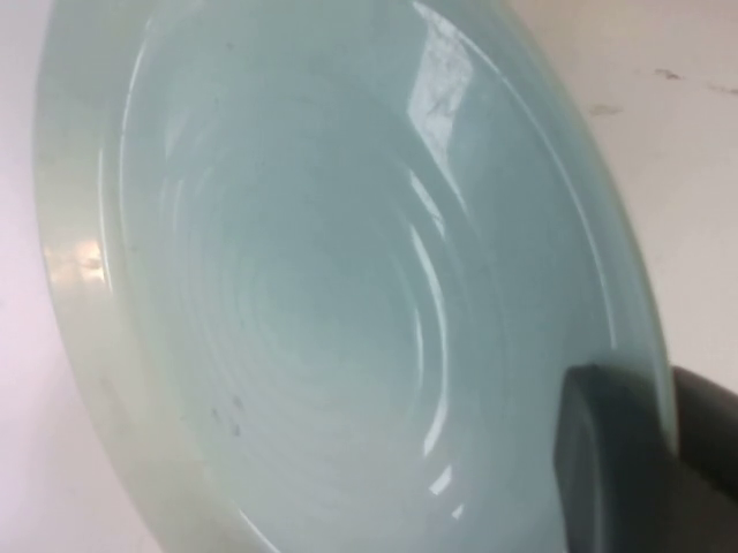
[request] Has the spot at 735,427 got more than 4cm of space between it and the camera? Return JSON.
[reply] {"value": true}
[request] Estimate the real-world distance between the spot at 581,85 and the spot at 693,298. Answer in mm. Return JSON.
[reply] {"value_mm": 70}
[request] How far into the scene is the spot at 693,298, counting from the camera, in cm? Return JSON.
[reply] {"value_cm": 19.8}
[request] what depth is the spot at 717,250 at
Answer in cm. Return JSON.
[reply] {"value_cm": 19.5}
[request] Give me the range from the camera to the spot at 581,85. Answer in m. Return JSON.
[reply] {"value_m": 0.207}
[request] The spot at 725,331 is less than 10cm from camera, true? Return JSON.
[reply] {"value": false}
